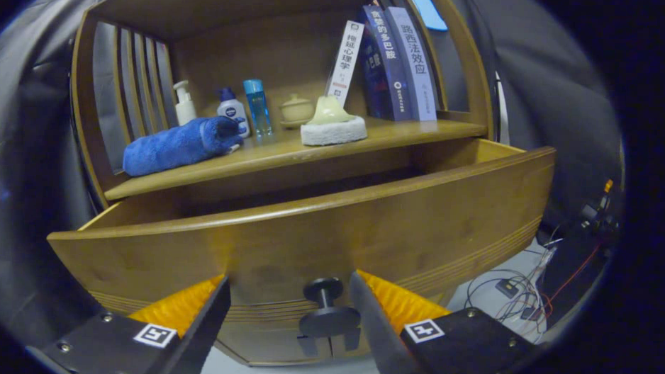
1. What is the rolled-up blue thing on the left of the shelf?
It looks like a rolled-up blue towel.
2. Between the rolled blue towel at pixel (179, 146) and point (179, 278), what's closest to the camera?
point (179, 278)
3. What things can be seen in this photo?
There is a wooden cabinet with an open drawer, a blue towel, some bottles, a small lidded pot, a brush-like object, some books, cables on the floor and two gripper fingers.
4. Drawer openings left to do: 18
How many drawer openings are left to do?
18 drawer openings
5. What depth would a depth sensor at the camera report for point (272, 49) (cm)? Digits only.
46.0
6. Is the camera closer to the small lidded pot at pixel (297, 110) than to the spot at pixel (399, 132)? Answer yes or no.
no
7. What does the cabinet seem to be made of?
Brown wood
